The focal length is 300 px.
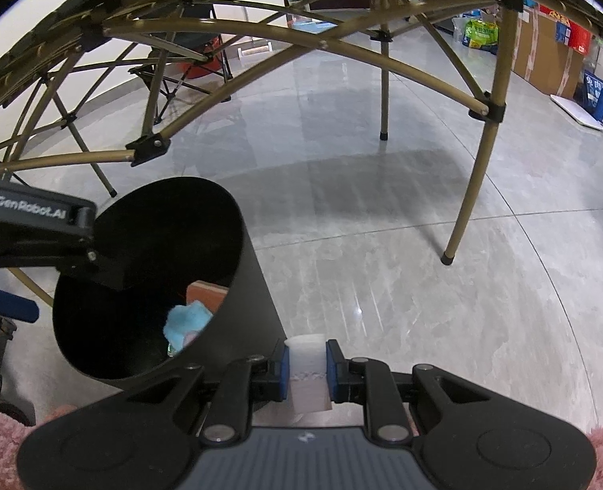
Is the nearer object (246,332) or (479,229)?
(246,332)

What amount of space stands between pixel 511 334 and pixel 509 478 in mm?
499

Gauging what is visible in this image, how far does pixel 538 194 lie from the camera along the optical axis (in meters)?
0.593

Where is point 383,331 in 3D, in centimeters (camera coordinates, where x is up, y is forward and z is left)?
(-13.4, 43.7, -12.9)

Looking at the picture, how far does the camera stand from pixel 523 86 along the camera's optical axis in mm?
1116

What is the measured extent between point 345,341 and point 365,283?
0.361 feet

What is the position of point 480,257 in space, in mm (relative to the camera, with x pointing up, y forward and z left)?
(-15, 499, -346)

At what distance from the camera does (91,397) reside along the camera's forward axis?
0.403m

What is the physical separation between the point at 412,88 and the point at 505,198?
2.145 ft

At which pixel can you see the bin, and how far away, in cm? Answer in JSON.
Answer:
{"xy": [251, 308], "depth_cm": 23.1}

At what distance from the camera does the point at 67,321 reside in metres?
0.219

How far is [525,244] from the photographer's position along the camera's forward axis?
19.79 inches

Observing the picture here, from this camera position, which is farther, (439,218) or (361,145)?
(361,145)

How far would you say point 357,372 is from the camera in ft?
0.305

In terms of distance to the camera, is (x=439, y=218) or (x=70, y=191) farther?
(x=70, y=191)

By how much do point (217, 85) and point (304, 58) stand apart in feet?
1.600

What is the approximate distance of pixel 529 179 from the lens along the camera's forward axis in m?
0.630

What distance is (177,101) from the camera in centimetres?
118.4
